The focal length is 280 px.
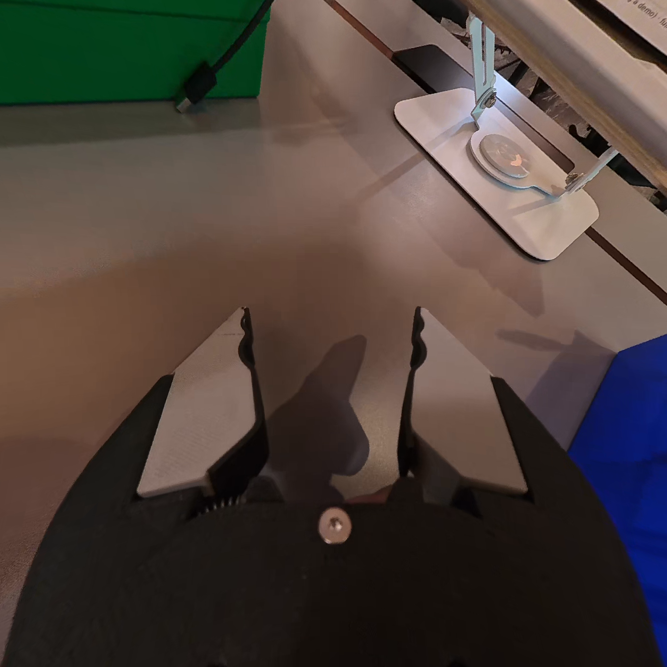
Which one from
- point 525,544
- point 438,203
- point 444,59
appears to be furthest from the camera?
point 444,59

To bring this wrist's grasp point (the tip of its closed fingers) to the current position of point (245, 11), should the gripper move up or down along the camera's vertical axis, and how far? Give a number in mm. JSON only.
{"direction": "up", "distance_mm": 203}

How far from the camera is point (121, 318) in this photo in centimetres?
14.8

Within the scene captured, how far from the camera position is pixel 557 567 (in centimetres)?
4.8

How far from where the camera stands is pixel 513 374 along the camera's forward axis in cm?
20.3

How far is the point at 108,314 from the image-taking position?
0.483 feet

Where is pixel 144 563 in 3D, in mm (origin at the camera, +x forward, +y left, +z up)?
(45, 31, -37)

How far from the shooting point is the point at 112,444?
0.067m

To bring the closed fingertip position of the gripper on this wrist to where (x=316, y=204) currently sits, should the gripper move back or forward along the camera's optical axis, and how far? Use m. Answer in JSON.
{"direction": "forward", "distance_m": 0.064}

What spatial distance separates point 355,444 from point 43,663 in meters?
0.128

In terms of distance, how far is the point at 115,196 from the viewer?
0.175m

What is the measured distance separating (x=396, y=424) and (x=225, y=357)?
111 mm

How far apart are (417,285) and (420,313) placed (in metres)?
0.095

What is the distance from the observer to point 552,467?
6.4 centimetres

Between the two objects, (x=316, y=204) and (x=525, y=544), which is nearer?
(x=525, y=544)

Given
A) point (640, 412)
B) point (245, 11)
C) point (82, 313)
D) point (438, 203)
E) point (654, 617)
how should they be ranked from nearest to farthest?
point (654, 617) → point (82, 313) → point (640, 412) → point (245, 11) → point (438, 203)

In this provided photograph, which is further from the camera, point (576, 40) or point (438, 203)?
point (438, 203)

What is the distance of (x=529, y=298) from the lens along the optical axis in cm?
23.9

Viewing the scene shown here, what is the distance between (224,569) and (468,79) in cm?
53.9

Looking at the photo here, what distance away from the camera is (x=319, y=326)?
17.7 centimetres

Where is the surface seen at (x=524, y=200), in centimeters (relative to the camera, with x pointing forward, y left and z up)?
(28.9, -19.7, 13.7)

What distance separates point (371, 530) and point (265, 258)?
0.168 metres

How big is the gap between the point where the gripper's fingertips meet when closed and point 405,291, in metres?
0.078

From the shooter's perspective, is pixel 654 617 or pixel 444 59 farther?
pixel 444 59

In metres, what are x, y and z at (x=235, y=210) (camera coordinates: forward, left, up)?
(0.194, 0.068, 0.085)

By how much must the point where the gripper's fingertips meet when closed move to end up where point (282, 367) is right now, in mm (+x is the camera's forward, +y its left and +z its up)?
(8, 29, -34)

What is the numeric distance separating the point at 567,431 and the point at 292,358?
0.198 metres
